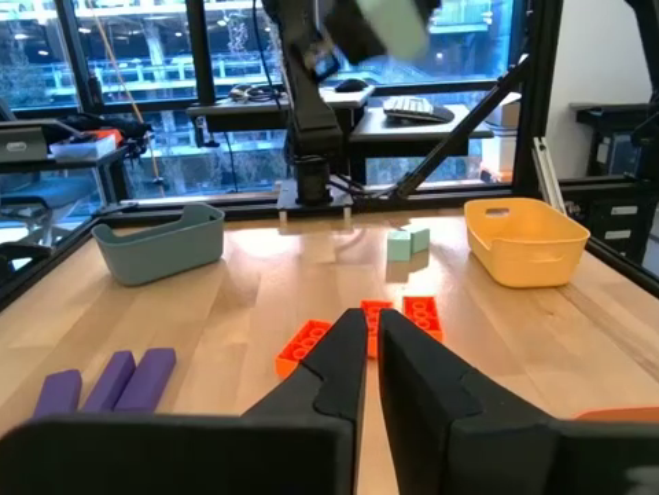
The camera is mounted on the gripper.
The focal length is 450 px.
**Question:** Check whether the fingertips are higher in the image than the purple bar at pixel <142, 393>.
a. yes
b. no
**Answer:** a. yes

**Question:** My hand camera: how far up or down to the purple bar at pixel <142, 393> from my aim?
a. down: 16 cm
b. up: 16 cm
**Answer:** a. down: 16 cm

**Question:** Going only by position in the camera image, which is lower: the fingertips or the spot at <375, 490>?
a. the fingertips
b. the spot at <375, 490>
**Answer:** b. the spot at <375, 490>

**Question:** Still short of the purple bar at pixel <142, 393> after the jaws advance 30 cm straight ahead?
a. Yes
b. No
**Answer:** b. No

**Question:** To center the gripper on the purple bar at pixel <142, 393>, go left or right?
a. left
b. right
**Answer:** a. left

